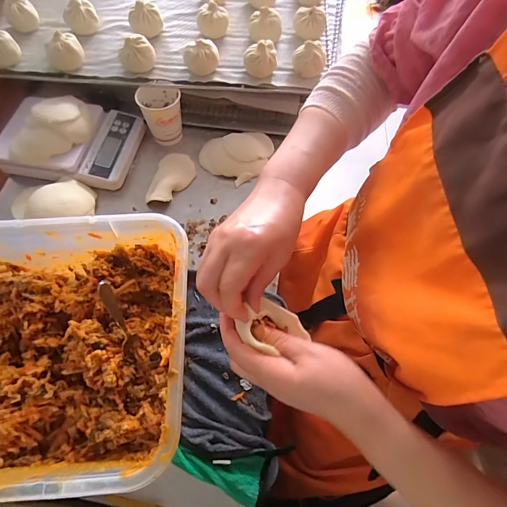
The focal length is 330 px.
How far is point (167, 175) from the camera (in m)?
0.559
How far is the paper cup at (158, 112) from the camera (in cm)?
58.6
